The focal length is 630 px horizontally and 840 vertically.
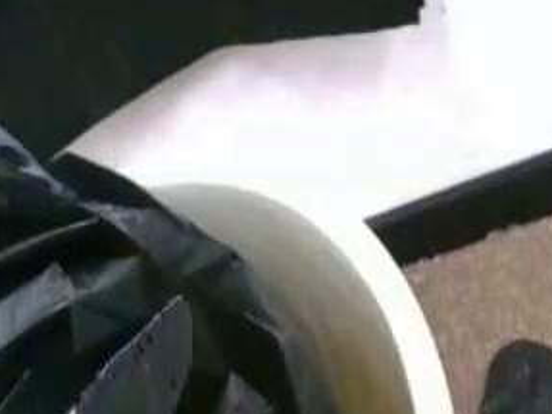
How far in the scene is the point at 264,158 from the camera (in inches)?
19.00

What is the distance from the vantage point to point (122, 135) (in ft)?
1.545

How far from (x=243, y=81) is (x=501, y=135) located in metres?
0.198

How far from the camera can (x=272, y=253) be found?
0.253 m

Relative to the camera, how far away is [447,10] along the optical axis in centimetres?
41.8

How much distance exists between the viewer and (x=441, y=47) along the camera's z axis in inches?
17.06

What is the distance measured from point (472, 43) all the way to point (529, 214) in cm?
14.5

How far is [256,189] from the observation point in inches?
9.71

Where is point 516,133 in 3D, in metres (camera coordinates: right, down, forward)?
(0.187, -0.044, 0.475)

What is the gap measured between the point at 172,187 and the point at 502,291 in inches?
12.83

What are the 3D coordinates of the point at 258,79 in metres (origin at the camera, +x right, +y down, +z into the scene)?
(-0.010, -0.064, 0.446)

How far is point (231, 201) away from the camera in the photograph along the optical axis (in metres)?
0.256

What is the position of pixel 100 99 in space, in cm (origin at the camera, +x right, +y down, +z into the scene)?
(-10.6, -4.8, 42.1)

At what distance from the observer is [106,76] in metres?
0.414

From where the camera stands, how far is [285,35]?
393 mm
